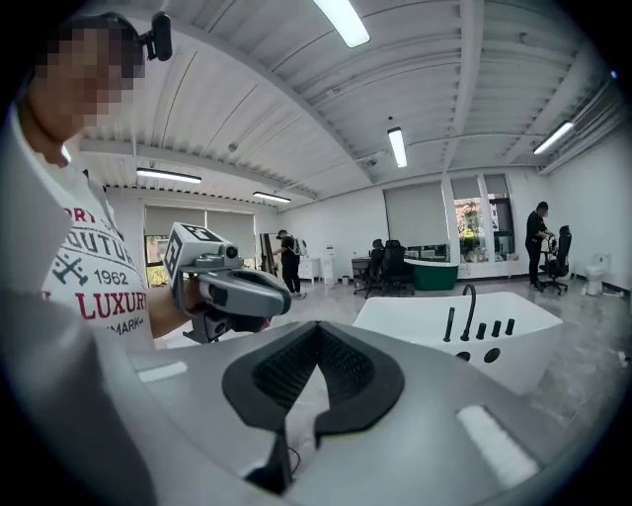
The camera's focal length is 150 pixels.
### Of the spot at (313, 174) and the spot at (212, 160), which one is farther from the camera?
The spot at (313, 174)

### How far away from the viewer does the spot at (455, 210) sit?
2.76 meters

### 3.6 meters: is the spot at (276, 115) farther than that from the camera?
No

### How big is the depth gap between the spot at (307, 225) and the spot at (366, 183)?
1.34 meters

